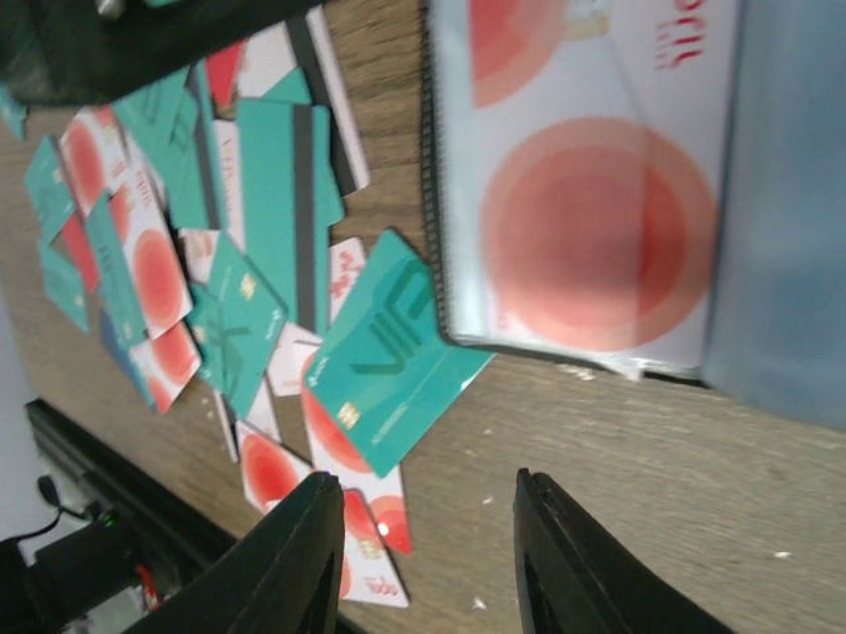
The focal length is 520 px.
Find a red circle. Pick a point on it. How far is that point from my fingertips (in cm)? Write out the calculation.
Where the fingertips would meet: at (428, 503), depth ≈ 9.5 cm
Red circle: at (156, 267), depth ≈ 27.4 cm
Ahead = object depth − fingertip depth = 27.4 − 9.5 = 17.9 cm
Right of the fingertips ≈ -14.3 cm
Down from the fingertips ≈ -6.1 cm
Total distance = √(ahead² + right² + down²) = √(17.9² + (-14.3)² + (-6.1)²) = 23.7 cm
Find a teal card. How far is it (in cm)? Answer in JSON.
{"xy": [386, 375], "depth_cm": 18.6}
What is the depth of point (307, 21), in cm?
16.9
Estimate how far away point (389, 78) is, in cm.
15.5
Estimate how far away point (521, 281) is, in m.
0.131
